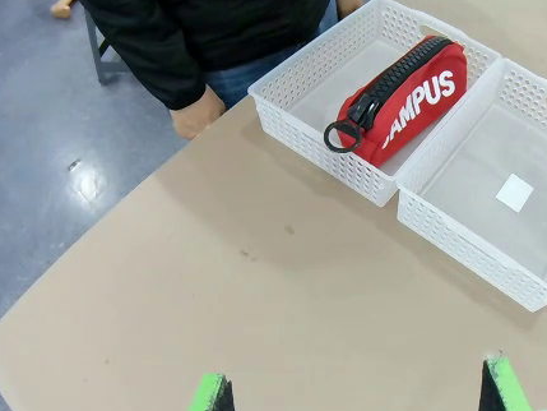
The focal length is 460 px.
estimated depth of the point at x=227, y=372 - 43.9 cm.
nearer the camera, the point at x=130, y=111 or the point at x=269, y=392 - The point at x=269, y=392.
camera depth of the point at x=32, y=24 - 240.6 cm.
the point at x=327, y=73/the point at x=123, y=365 farther from lens - The point at x=327, y=73.
